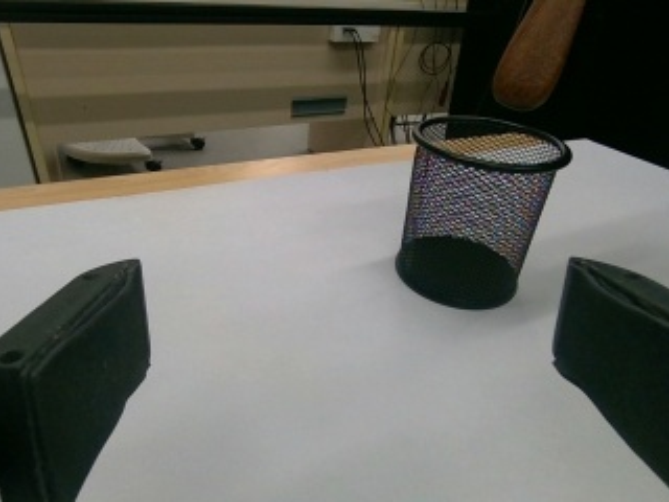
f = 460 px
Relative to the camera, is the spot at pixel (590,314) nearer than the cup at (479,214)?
Yes.
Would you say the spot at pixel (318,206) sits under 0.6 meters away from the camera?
Yes.
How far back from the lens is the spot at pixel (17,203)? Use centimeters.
I'd estimate 39 centimeters.
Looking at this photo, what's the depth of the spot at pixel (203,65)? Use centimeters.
Depth: 132 centimeters.
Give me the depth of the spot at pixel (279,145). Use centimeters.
It's 224 centimeters away.
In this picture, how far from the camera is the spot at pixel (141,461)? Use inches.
7 inches or so.
